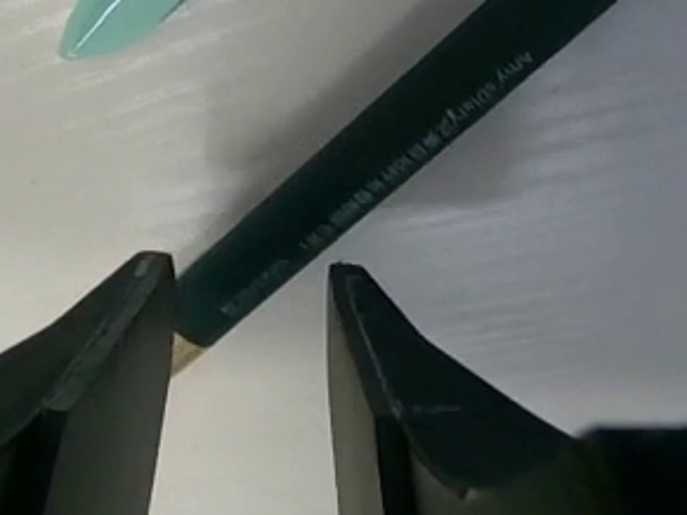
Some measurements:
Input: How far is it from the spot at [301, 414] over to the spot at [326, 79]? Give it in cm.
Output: 7.3 cm.
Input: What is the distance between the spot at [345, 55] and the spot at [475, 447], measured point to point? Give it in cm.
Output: 8.6 cm.
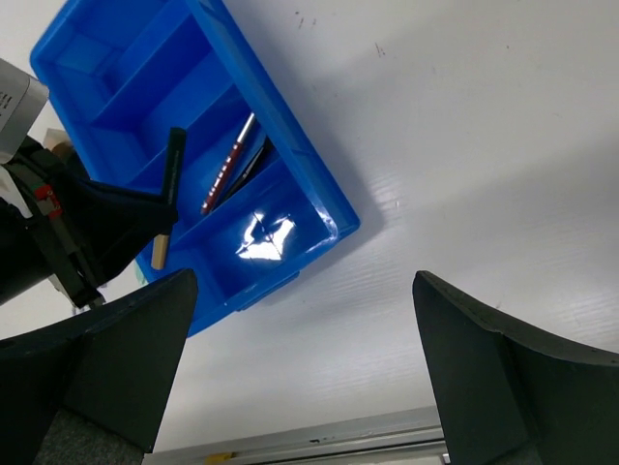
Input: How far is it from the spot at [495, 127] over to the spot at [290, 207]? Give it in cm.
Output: 20.4 cm.
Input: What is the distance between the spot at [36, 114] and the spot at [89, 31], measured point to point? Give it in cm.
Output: 29.5 cm.
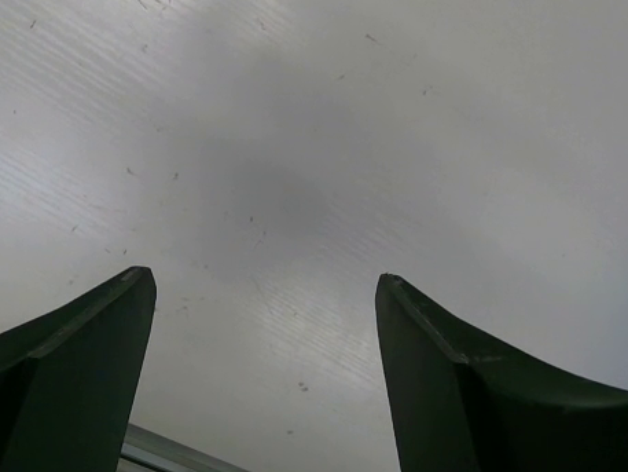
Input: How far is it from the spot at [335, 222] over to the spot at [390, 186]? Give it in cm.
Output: 4.0 cm.
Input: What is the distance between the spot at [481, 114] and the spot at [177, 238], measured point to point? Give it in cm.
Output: 19.7 cm.
